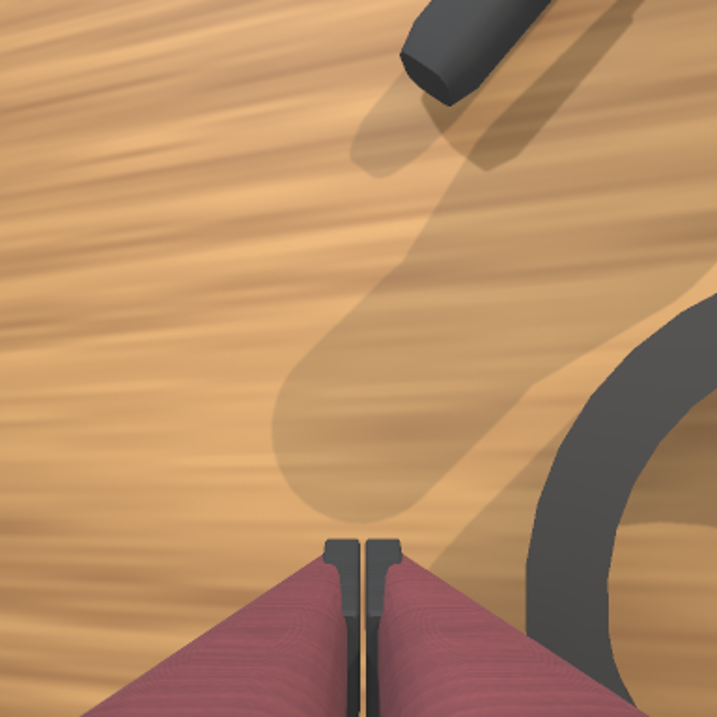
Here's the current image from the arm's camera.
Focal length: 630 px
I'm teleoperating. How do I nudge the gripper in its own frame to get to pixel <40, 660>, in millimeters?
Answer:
69 millimeters left, then 31 millimeters down, then 29 millimeters forward.
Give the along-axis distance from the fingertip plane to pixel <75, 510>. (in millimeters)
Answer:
37 millimeters.
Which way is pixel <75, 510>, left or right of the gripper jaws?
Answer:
Left.
